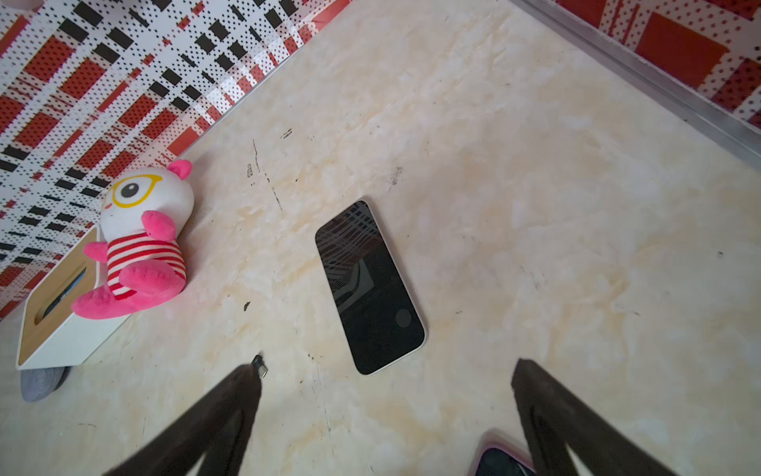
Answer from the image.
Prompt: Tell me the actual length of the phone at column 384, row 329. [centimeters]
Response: End to end, the phone at column 384, row 329 spans about 15.0 cm.

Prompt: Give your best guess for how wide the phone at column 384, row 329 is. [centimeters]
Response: The phone at column 384, row 329 has a width of 7.1 cm.

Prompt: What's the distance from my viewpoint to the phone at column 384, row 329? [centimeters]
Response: The distance between the lens and the phone at column 384, row 329 is 23.7 cm.

